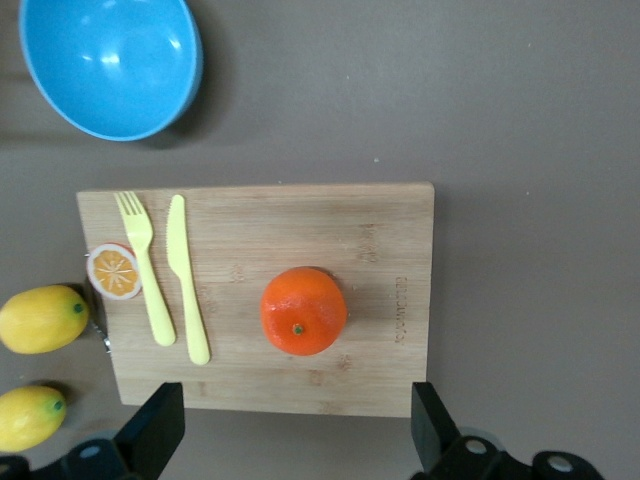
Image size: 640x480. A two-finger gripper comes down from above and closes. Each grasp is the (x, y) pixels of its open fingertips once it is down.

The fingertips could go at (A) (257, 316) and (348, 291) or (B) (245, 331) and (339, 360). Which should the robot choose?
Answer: A

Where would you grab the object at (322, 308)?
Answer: [[255, 293], [352, 324]]

